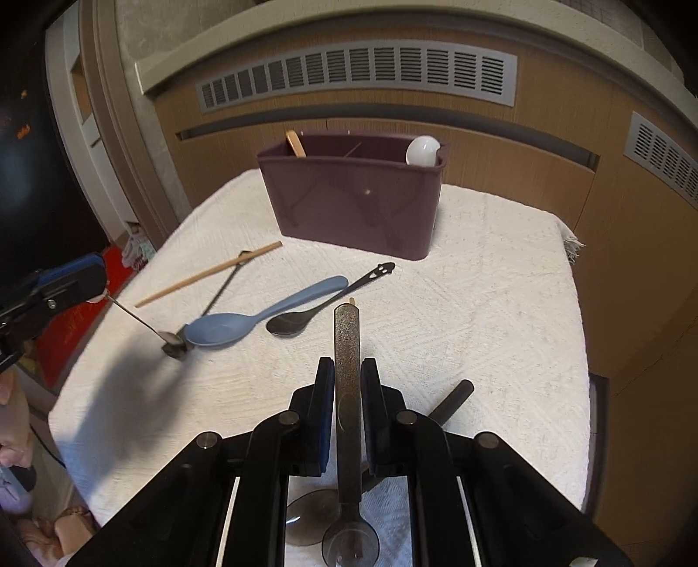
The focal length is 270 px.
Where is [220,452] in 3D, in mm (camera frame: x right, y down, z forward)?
(-38, 47, 64)

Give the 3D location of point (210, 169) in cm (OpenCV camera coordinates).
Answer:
(-34.4, -31.6, 55.6)

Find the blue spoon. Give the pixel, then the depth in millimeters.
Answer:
[261, 315], 236 millimeters

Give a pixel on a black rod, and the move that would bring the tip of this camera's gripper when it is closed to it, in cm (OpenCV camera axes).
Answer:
(453, 400), offset (7.3, 3.6, 3.8)

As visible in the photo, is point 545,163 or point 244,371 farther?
point 545,163

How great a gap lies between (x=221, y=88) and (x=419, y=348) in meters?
0.574

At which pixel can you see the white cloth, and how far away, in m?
(480, 305), 0.224 m

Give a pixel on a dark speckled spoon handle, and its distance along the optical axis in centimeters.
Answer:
(347, 349), 11.3 centimeters

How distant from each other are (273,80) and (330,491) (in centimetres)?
54.6

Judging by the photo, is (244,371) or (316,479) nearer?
(316,479)

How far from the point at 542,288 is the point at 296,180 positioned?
10.87 inches

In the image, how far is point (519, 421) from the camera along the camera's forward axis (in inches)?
5.98

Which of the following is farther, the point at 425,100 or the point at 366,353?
the point at 425,100

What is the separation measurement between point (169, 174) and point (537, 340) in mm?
867

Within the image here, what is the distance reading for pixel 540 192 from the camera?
0.312 m

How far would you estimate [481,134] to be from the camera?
0.299 m

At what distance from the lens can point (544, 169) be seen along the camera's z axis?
28.5 centimetres

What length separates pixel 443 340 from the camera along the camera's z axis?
20.6 centimetres

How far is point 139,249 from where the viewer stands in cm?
119.4

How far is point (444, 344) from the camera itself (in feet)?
0.668

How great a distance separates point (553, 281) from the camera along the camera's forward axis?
0.758ft
